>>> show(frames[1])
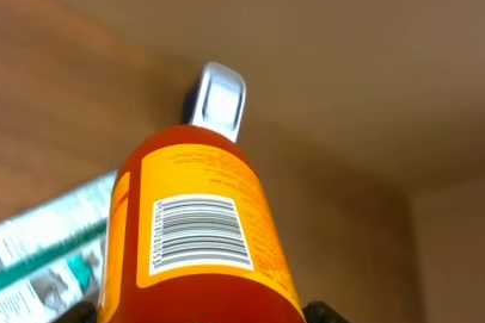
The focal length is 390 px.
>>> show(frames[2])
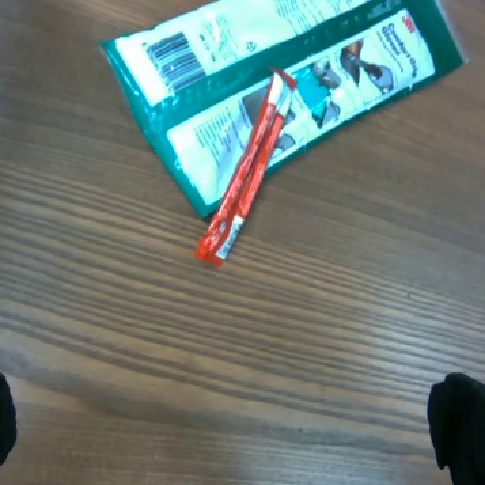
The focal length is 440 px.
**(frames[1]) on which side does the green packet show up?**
left

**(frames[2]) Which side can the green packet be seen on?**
right

